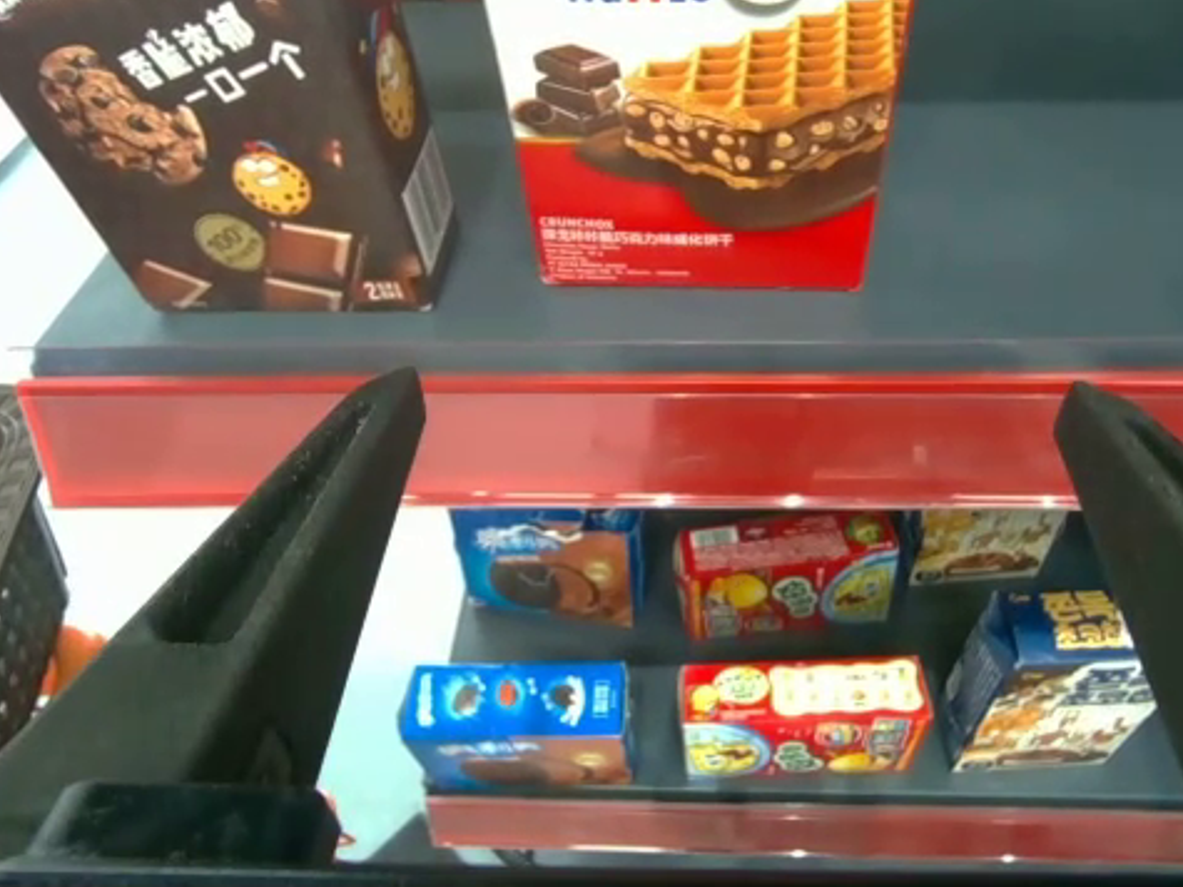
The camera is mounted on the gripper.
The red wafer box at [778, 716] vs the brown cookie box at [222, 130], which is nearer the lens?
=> the brown cookie box
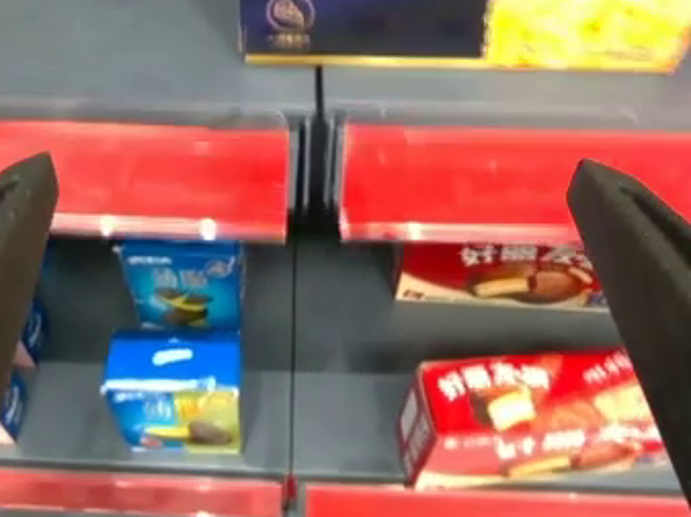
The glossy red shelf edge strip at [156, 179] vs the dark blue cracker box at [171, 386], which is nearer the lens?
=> the glossy red shelf edge strip
